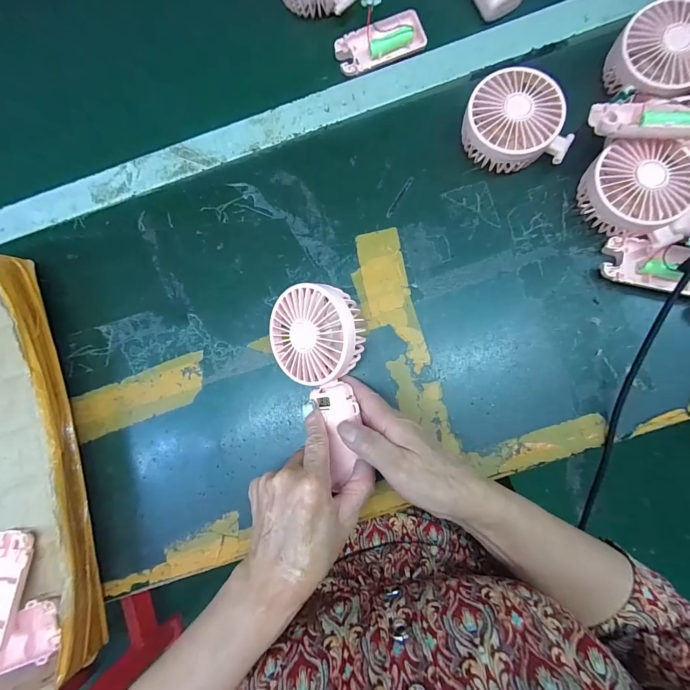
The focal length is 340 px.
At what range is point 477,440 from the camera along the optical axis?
1.054ft

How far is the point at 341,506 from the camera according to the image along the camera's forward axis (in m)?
0.252

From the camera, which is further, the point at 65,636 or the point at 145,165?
the point at 145,165

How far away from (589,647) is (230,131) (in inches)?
20.67

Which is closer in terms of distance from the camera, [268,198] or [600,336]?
[600,336]

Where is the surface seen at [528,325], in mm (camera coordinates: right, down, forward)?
(180, -19, 332)

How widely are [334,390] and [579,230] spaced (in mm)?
295

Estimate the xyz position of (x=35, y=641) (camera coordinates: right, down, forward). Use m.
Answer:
(-0.291, 0.278, 0.318)

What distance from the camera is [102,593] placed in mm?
327

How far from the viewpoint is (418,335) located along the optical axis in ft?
1.111

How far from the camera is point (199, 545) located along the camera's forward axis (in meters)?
0.332

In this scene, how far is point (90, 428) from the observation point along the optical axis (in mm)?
351

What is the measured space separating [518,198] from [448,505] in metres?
0.305

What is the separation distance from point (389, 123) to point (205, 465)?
0.408m

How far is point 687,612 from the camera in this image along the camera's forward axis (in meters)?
0.255

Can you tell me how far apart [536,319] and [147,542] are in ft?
1.458

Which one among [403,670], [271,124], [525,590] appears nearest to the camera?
[403,670]

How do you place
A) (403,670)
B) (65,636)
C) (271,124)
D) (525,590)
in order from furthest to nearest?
(271,124)
(65,636)
(525,590)
(403,670)

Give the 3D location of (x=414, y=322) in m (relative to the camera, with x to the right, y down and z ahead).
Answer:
(0.070, -0.023, 0.340)

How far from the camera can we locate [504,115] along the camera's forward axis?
1.028ft

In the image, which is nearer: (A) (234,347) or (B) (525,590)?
(B) (525,590)

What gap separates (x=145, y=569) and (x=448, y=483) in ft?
1.016

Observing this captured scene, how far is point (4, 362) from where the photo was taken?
0.364 m
